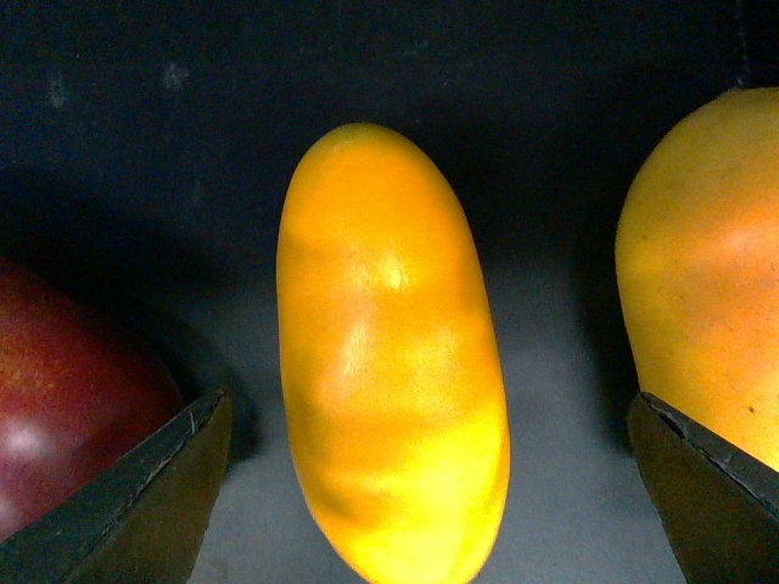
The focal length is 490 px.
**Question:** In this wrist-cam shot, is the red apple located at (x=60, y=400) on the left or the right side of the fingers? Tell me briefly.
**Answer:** Looks like left.

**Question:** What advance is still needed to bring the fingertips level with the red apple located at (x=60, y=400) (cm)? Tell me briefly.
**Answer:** Around 0.6 cm forward.

